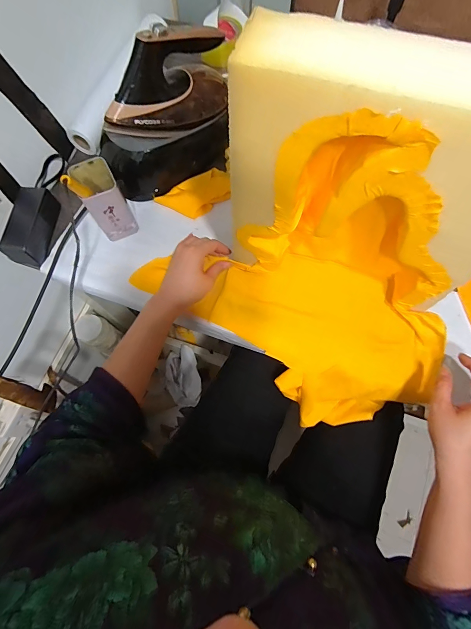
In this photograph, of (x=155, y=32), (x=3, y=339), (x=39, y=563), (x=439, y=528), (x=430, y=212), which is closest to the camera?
(x=39, y=563)

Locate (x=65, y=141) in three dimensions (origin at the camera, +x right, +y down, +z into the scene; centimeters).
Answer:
(-34.2, -34.8, 65.3)

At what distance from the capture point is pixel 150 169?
1.938 ft

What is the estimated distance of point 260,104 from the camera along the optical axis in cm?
26.7

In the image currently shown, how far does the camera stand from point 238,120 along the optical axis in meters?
0.286

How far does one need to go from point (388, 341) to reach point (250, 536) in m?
0.333

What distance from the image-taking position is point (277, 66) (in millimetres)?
242

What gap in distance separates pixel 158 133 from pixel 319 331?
42.7 cm

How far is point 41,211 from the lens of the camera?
0.569 metres

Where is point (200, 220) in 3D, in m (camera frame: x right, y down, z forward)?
(-0.065, -0.175, 0.602)

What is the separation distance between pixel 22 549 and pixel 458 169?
0.448 meters

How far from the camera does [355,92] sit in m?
0.235

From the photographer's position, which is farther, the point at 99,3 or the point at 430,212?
the point at 99,3

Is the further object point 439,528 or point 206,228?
point 206,228

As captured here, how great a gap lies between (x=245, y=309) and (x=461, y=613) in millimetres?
432

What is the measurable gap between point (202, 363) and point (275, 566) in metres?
0.900

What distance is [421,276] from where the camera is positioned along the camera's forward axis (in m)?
0.430

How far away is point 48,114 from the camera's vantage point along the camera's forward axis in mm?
600

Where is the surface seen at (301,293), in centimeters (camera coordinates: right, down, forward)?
(10.6, -3.3, 51.8)

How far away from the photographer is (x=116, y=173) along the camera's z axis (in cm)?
59.4

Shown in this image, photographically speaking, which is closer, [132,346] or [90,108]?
[132,346]

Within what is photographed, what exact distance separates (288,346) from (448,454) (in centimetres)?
24.4

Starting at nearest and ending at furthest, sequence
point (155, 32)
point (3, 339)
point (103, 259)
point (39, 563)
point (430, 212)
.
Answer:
1. point (39, 563)
2. point (430, 212)
3. point (155, 32)
4. point (103, 259)
5. point (3, 339)
